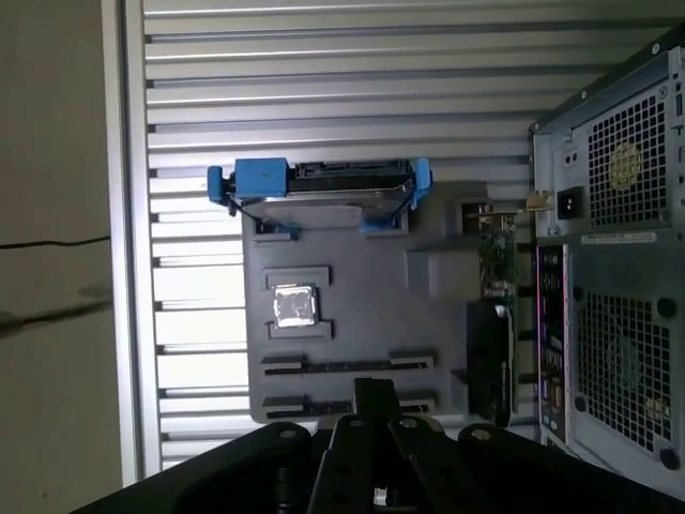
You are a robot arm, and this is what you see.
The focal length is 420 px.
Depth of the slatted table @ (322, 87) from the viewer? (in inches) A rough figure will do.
approximately 15 inches
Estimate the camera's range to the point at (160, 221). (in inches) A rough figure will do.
approximately 15 inches
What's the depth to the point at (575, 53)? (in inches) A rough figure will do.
approximately 15 inches
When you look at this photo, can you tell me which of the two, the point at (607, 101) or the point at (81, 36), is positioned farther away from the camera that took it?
the point at (81, 36)
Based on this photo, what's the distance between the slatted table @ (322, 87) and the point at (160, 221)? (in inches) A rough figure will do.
approximately 7 inches
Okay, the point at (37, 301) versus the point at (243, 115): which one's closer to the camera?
the point at (243, 115)
